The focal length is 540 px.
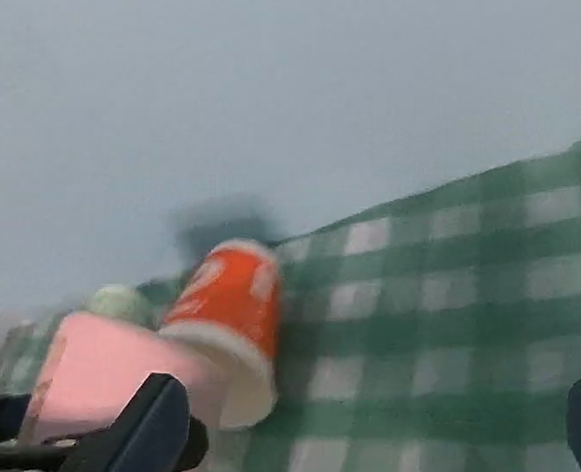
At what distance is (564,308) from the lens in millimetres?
267

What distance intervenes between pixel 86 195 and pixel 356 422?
1.041 feet

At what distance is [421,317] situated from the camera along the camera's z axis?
12.62 inches

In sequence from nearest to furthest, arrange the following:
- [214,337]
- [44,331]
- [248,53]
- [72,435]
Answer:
[72,435] → [214,337] → [248,53] → [44,331]

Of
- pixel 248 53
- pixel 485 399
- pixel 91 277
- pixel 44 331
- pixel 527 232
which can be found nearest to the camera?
pixel 485 399

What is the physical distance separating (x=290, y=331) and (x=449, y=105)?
190 mm

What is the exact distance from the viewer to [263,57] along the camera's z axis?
0.344m

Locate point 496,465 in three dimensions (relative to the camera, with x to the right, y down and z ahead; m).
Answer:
(0.096, 0.112, 0.228)

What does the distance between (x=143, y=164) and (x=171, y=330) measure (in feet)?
0.571

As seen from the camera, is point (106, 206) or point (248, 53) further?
point (106, 206)

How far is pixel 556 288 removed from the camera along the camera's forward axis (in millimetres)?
278

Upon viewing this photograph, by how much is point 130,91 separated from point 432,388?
29.4 centimetres

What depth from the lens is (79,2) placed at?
0.334 meters

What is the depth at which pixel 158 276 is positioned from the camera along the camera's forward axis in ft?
1.732

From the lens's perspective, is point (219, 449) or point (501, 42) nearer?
point (501, 42)

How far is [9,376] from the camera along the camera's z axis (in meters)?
0.572

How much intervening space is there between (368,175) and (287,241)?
94 millimetres

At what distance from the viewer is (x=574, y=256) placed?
0.939 ft

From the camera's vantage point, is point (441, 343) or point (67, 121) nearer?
point (441, 343)

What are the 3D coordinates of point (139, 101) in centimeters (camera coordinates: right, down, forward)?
(-11.6, -10.0, 38.6)

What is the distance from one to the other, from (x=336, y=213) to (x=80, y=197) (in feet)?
0.776

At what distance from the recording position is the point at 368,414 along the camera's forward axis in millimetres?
292

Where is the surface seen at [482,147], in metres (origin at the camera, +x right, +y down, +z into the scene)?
(0.135, -0.063, 0.360)
